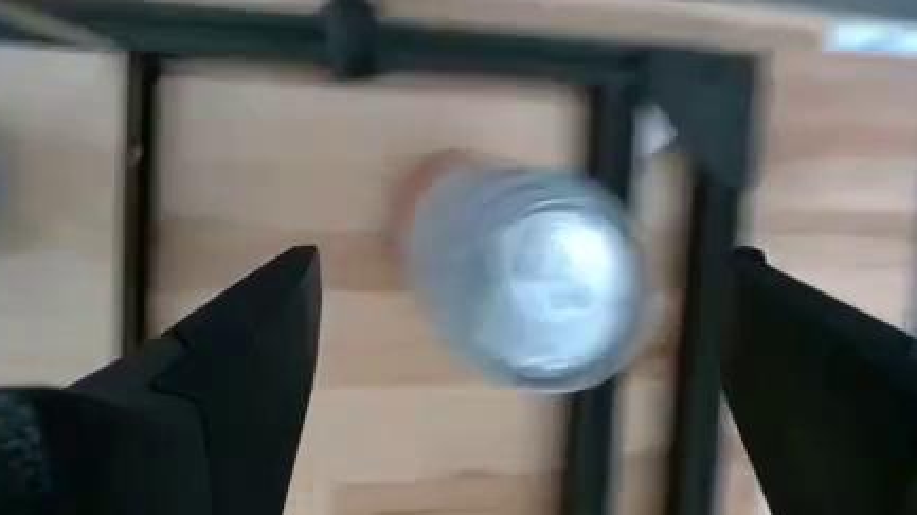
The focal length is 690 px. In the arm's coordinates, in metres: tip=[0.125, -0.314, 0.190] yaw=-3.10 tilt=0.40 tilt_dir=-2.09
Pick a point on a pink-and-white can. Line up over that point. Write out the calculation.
Pink-and-white can: at (526, 268)
Going straight down, the gripper lands at: (392, 201)
Error right in the picture ≈ 0.024 m
Error up in the picture ≈ -0.010 m
Picture right, in the arm's axes = (cos(yaw), sin(yaw)) = (cos(-3.10), sin(-3.10)) = (-0.999, -0.042)
Picture up, in the arm's axes = (-sin(yaw), cos(yaw)) = (0.042, -0.999)
Move = error right × picture right + error up × picture up = 0.024 × (-0.999, -0.042) + (-0.010) × (0.042, -0.999) = (-0.024, 0.009) m
New position = tip + move = (0.125, -0.314) + (-0.024, 0.009) = (0.101, -0.305) m
Distance to move = √((-0.024)² + 0.009²) = 0.026 m
Already lined up (within 0.02 m)? 0.026 ≥ 0.02, so no
